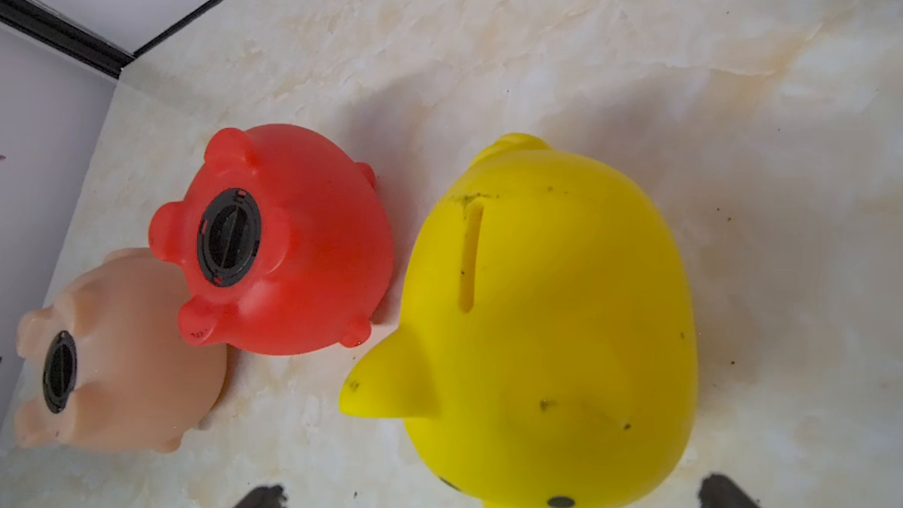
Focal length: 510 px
**Question:** Jaw opening for the yellow piggy bank (millimetres)?
**Answer:** Roughly 97 mm

**Question:** Camera-to-yellow piggy bank range (millimetres)?
**Answer:** Roughly 130 mm

